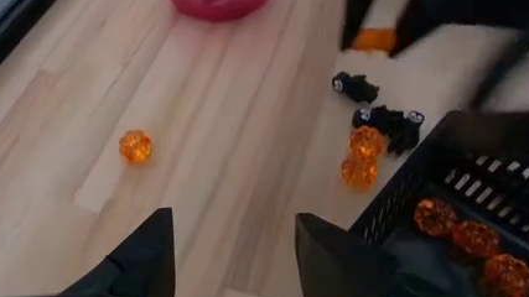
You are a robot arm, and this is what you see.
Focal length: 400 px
What does the orange bead @ (136, 141) measure across?
A) 1.1 cm
B) 2.2 cm
-> B
